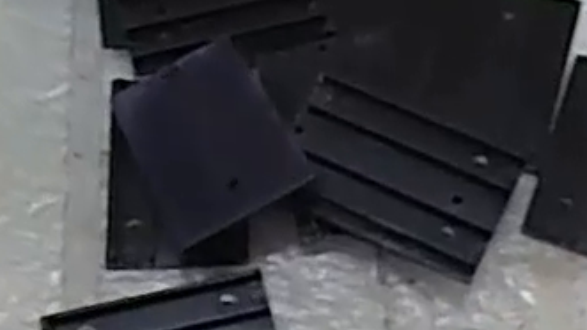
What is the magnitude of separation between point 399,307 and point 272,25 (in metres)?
0.081

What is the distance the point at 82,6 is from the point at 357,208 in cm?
10.4

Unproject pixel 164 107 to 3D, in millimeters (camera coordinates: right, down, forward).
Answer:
(-33, -15, 286)

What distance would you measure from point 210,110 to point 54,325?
0.212 ft

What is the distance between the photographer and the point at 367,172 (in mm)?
271

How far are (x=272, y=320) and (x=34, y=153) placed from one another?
0.078 m

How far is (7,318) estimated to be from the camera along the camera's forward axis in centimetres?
27.0

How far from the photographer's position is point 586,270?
27.9 centimetres

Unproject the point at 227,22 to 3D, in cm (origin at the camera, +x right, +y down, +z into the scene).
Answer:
(-1.7, -3.8, 29.8)

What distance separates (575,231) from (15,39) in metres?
0.158

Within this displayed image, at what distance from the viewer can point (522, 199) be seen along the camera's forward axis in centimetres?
28.7

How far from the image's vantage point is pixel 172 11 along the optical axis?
0.301m

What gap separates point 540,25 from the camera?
1.007ft

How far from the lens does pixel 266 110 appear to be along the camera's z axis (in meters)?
0.272

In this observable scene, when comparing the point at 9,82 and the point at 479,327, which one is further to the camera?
the point at 9,82

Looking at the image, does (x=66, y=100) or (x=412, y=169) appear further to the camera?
(x=66, y=100)

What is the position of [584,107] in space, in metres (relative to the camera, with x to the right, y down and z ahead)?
(0.076, -0.015, 0.298)

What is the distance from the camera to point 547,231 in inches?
11.12

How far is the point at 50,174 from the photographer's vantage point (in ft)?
0.948
